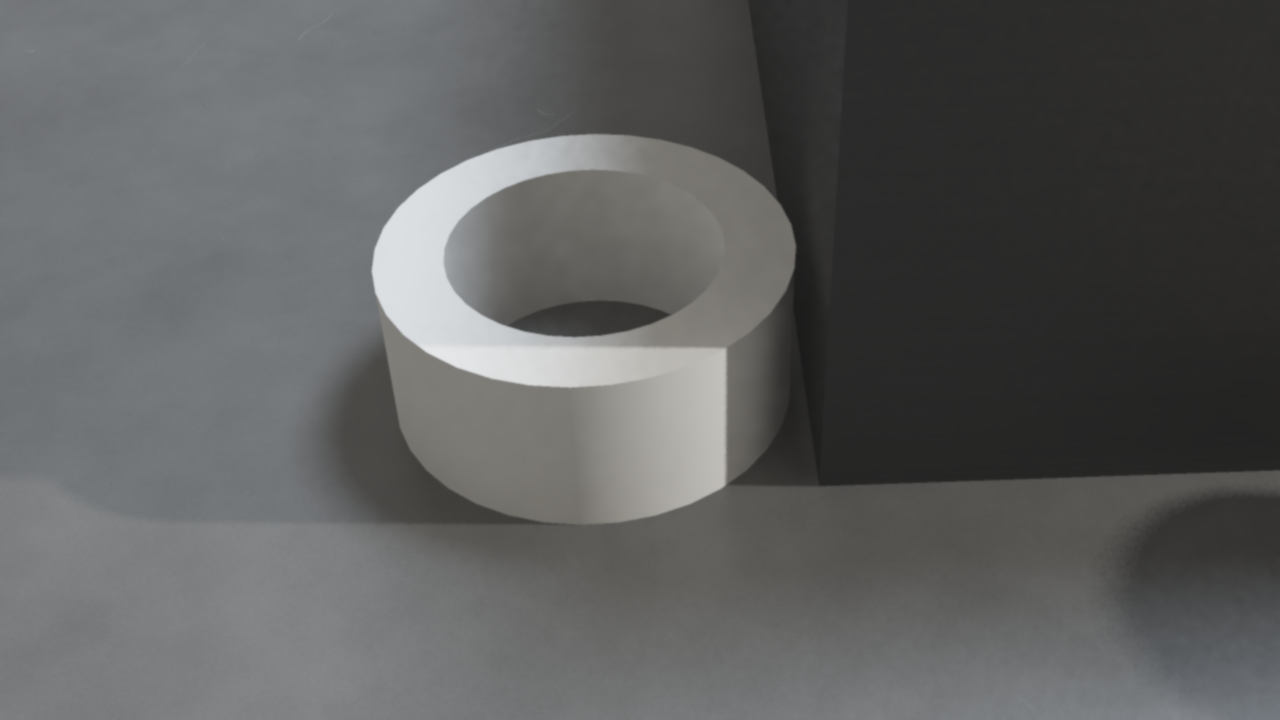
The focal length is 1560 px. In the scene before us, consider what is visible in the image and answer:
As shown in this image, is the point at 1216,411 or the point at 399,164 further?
the point at 399,164

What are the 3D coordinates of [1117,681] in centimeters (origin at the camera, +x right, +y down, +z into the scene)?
(11.2, 7.5, 36.4)

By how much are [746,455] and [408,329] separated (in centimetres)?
9.6

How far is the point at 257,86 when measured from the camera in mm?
587

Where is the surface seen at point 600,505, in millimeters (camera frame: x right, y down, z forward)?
(-10, 38, 404)

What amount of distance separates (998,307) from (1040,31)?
2.93 inches

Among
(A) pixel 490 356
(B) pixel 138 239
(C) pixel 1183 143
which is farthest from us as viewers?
(B) pixel 138 239

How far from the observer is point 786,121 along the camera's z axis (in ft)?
1.557

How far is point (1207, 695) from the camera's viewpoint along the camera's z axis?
36.1 centimetres

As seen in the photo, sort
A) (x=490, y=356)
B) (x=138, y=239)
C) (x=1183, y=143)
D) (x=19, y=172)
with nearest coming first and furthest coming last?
(x=1183, y=143), (x=490, y=356), (x=138, y=239), (x=19, y=172)

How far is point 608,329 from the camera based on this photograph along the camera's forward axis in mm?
470

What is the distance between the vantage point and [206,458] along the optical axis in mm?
432

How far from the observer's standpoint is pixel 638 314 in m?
0.475

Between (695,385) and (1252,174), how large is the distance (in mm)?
138

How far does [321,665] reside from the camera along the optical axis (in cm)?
37.6

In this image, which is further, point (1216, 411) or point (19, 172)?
point (19, 172)

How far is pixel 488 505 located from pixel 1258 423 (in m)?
0.202

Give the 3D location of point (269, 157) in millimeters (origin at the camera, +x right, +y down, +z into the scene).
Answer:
(-131, -71, 549)

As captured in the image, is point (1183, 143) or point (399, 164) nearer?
point (1183, 143)

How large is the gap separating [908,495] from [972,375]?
0.040 m

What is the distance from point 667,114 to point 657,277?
0.373 ft

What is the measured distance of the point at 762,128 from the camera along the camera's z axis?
1.814ft

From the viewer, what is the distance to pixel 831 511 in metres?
0.409
